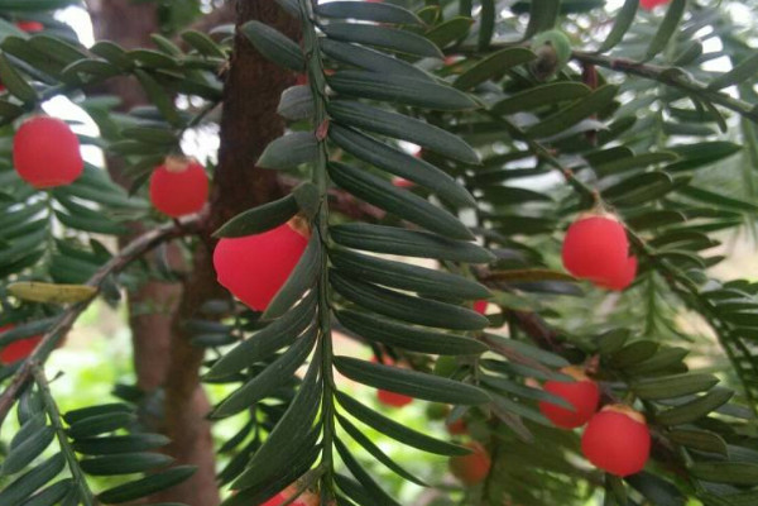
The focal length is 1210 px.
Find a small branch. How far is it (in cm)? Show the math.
Pixel: (644, 72)
Opposite edges: (445, 52), (756, 108)
Size in the image = √((756 - 445)² + (108 - 52)²) = 316 px
Real size ≈ 5.0 cm
Distance = focal length × real size / size in the image = 1210 × 5.0 / 316 = 19.1 cm
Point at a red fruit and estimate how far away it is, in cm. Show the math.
Pixel: (259, 263)
Opposite edges: (224, 286), (305, 233)
Size in the image = √((305 - 224)² + (286 - 233)²) = 97 px
Real size ≈ 1.2 cm
Distance = focal length × real size / size in the image = 1210 × 1.2 / 97 = 15.0 cm
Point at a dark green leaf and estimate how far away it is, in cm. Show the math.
Pixel: (407, 243)
Opposite edges: (330, 232), (493, 256)
Size in the image = √((493 - 330)² + (256 - 232)²) = 165 px
Real size ≈ 2.1 cm
Distance = focal length × real size / size in the image = 1210 × 2.1 / 165 = 15.4 cm
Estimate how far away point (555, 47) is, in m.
0.182
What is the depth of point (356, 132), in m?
0.156
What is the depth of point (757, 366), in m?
0.194
